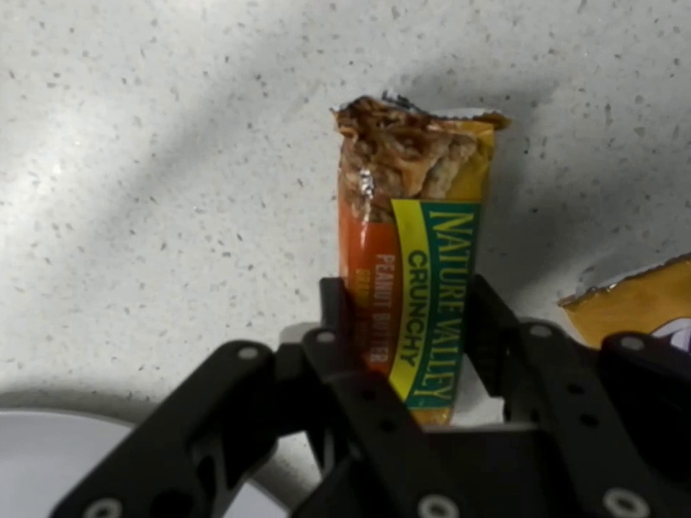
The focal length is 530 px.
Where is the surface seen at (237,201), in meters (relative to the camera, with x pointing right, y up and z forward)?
(-0.039, 0.021, 0.186)

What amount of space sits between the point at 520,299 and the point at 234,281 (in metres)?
0.107

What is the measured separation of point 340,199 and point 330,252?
0.142 ft

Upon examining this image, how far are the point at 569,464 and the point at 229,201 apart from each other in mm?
139

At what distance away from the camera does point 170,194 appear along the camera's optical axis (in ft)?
0.604

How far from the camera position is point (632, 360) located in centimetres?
12.0

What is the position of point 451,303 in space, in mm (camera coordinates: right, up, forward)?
(31, -13, 157)

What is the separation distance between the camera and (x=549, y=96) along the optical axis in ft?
0.582

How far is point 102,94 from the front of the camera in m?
0.172

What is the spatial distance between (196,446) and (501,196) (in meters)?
0.136

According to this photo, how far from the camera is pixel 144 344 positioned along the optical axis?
0.203 meters

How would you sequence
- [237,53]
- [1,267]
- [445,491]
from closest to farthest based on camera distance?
1. [445,491]
2. [237,53]
3. [1,267]

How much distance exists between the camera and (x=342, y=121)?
0.141m

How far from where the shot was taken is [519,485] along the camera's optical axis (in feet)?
0.278

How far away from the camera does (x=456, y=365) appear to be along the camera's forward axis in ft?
0.539

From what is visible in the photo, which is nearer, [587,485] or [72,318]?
[587,485]

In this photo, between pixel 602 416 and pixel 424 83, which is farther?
pixel 424 83

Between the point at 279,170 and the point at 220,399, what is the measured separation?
10.0cm

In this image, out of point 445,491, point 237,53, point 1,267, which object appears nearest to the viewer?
point 445,491

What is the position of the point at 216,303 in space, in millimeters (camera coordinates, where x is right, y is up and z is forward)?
(-50, -17, 198)

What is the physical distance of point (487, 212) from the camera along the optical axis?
190 mm

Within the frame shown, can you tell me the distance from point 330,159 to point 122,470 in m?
0.124
